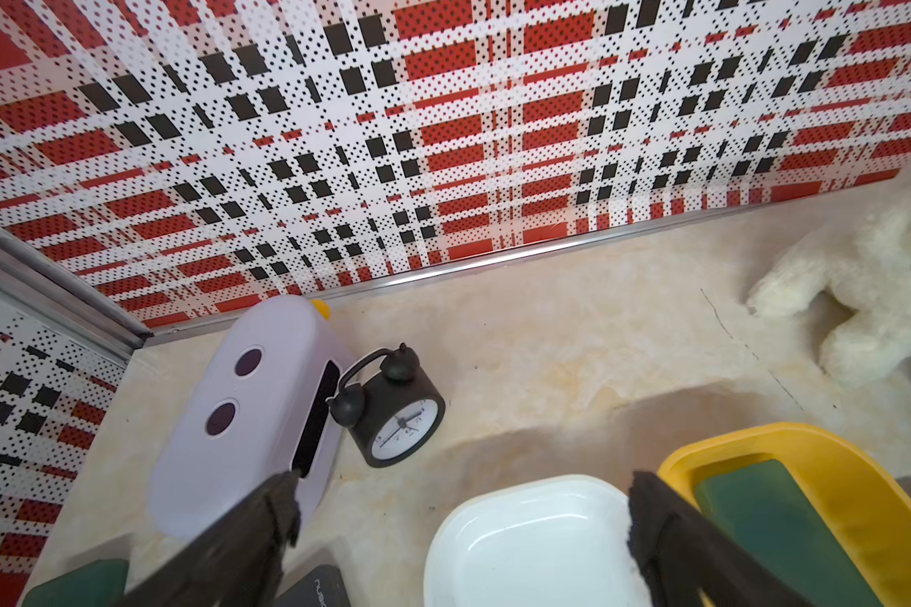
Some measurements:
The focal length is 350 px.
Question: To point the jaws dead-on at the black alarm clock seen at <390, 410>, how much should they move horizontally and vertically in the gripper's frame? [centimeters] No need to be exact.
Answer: left by 6 cm / down by 13 cm

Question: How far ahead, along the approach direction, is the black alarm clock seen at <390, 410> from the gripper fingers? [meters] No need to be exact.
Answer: 0.16 m

